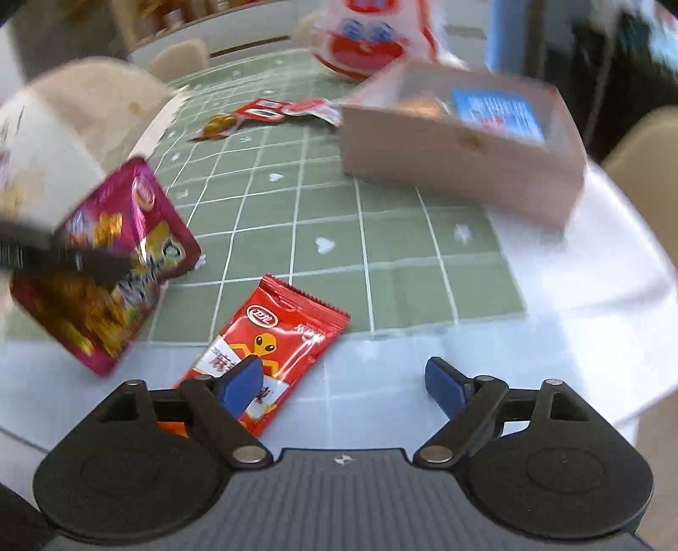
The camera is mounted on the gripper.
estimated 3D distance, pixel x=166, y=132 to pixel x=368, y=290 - 44.3cm.
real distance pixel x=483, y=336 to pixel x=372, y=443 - 8.6cm.
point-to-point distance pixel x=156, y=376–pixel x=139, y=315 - 4.6cm.
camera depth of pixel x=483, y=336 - 16.8cm.
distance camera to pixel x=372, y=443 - 14.0cm.
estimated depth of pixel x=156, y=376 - 16.8cm.
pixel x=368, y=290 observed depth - 19.4cm.
